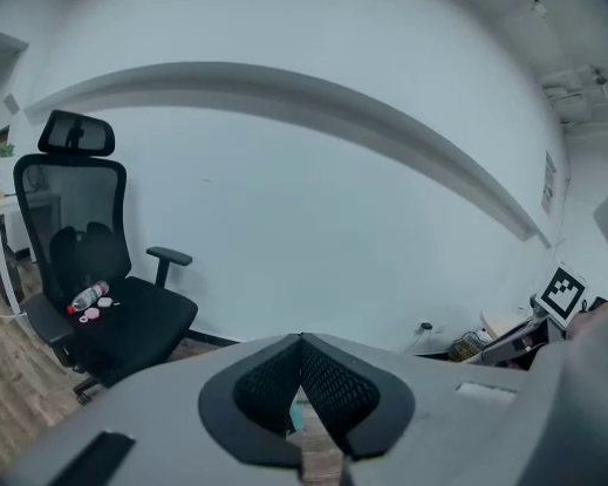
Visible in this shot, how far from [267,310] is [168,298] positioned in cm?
52.3

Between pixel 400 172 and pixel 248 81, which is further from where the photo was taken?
pixel 400 172

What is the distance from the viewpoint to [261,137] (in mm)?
733

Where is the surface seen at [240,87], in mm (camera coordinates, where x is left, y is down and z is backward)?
(300, -747, -653)

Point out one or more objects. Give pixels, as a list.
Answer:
- black office chair [103,294]

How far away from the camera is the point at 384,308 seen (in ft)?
3.36

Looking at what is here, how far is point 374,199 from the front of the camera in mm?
849

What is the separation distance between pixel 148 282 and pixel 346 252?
103.4 centimetres

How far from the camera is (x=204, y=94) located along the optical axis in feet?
2.10

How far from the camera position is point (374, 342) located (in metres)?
1.10

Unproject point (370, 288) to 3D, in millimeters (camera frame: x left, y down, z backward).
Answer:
(-389, 267, -976)

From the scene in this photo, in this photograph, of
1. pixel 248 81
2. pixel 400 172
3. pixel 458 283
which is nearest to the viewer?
pixel 248 81

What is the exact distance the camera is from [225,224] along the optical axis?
0.82m

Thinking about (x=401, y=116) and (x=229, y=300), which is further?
(x=229, y=300)

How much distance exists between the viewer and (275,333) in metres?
1.00

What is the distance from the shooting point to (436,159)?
0.82 metres

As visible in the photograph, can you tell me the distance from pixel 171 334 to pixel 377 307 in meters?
1.08

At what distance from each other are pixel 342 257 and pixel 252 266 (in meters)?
0.47
